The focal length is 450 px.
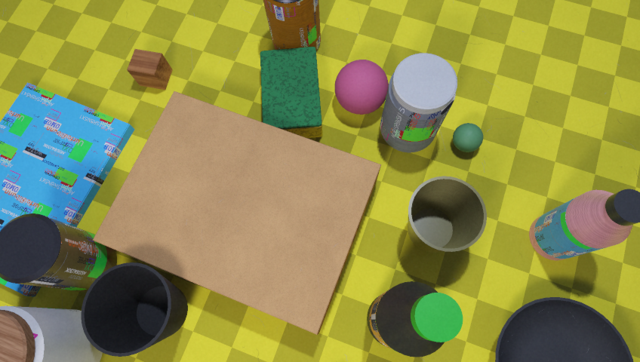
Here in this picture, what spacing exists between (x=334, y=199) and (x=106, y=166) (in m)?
0.29

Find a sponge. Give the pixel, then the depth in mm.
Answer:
(291, 90), 549 mm

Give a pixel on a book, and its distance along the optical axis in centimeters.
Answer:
(54, 159), 55.7 centimeters

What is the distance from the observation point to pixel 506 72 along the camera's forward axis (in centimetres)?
59.1

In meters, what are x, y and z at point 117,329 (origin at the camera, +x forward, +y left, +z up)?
(0.464, 0.210, -0.154)

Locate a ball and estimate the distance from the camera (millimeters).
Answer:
(468,137), 528 millimeters

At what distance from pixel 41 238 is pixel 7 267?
3.8cm

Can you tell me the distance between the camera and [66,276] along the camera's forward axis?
445 mm

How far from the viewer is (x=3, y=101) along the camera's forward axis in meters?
0.60

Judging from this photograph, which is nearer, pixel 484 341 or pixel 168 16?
pixel 484 341

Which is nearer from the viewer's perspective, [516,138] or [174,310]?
[174,310]

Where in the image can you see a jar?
(417, 102)

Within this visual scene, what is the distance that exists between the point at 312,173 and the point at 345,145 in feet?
0.30

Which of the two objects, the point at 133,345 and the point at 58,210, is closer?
the point at 133,345

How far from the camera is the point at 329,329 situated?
501mm

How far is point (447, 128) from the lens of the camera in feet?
1.87

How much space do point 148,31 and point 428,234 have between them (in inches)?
18.56

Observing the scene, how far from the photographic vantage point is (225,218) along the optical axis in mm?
480

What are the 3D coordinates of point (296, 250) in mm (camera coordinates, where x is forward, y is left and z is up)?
(467, 25, -73)

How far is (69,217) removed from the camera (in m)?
0.53

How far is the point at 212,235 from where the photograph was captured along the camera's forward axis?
1.559 ft
